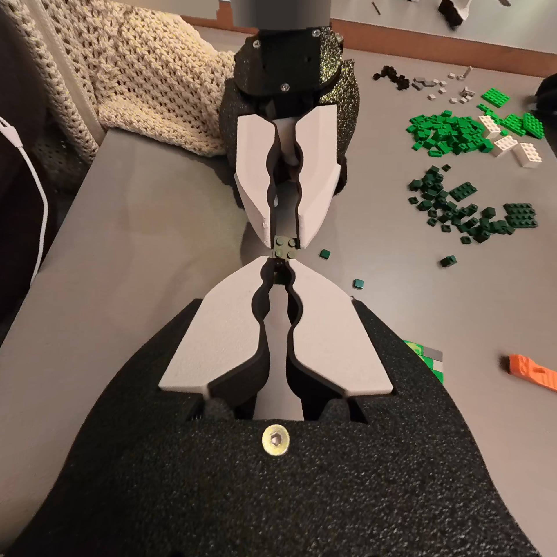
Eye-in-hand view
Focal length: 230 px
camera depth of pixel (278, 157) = 0.165 m.
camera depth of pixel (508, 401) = 0.190 m.
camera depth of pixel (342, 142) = 0.145 m.
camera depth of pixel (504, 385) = 0.195 m.
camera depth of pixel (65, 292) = 0.191 m.
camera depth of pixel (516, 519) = 0.160 m.
